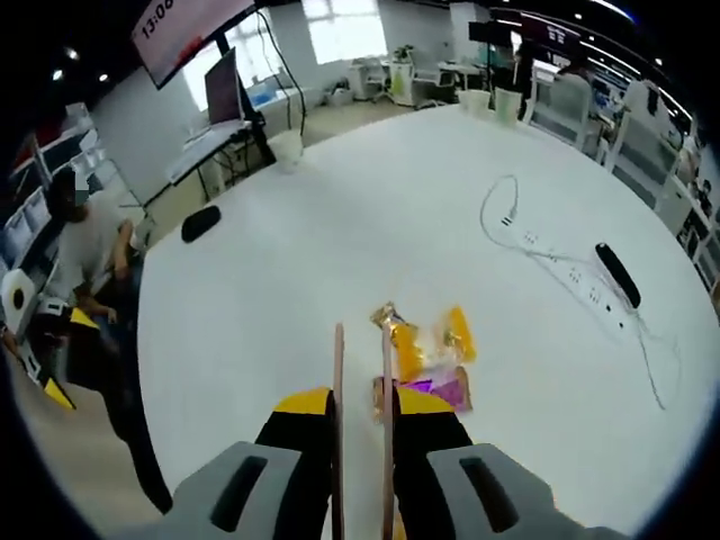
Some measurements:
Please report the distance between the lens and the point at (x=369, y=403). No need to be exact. 19 centimeters
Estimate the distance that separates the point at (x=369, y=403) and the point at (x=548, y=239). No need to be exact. 31 centimeters
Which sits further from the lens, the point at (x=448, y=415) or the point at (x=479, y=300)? the point at (x=479, y=300)
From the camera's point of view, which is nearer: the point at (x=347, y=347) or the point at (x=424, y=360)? the point at (x=424, y=360)
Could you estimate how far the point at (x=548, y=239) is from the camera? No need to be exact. 26 centimeters
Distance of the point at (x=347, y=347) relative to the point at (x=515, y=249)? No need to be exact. 24 centimeters
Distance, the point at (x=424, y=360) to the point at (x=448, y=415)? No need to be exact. 11 centimeters
